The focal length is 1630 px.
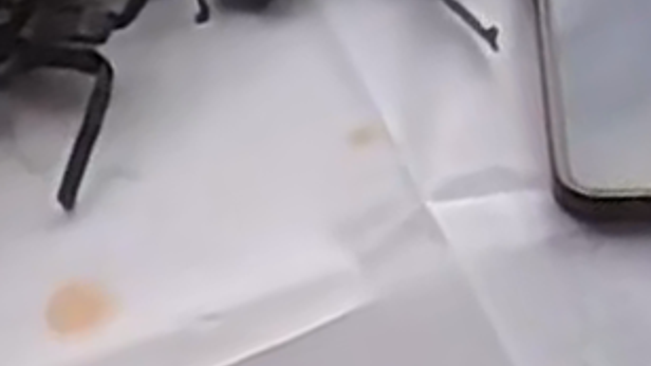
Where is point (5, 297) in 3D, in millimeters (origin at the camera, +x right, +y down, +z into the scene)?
(-75, 27, 393)

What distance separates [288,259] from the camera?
1.286 ft

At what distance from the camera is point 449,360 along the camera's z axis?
1.182 feet

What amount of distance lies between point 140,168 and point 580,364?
0.12m

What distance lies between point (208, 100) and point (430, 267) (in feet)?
0.27

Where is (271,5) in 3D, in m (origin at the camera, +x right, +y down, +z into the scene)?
(-0.014, -0.048, 0.441)

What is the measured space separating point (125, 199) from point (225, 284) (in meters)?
0.04

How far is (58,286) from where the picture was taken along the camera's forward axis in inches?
15.53

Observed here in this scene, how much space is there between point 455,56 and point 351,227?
5.6 centimetres

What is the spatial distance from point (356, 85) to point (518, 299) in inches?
3.01

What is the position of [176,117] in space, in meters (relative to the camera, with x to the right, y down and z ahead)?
(-0.038, -0.017, 0.422)

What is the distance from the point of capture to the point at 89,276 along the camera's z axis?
0.40 meters

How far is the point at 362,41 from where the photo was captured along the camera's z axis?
0.43 m

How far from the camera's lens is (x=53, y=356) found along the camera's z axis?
38.4cm

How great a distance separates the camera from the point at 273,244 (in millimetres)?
395

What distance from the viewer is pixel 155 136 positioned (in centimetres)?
42.0

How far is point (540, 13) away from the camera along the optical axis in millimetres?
424

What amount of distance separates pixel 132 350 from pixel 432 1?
12.2 centimetres
